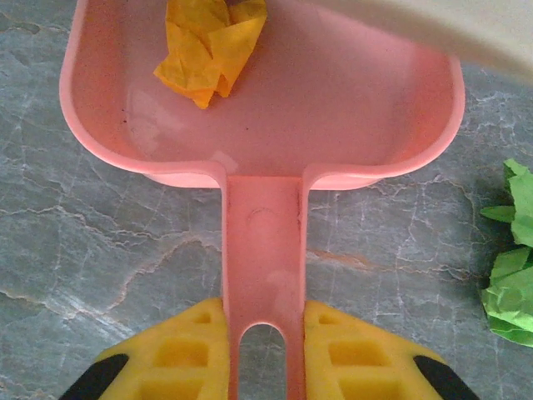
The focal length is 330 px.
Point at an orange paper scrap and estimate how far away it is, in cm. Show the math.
Position in the image: (211, 37)
Edge pixels: (167, 42), (248, 57)
Span in the image = sqrt((248 - 167)**2 + (57 - 42)**2) = 82 px
Physical span ~ 3.1 cm
Distance = focal length * physical span / span in the image = 330 * 3.1 / 82 = 12.5 cm
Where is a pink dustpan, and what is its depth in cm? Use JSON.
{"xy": [339, 104], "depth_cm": 14.1}
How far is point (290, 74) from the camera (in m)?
0.144
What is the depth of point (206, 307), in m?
0.084
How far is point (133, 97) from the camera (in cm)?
14.0
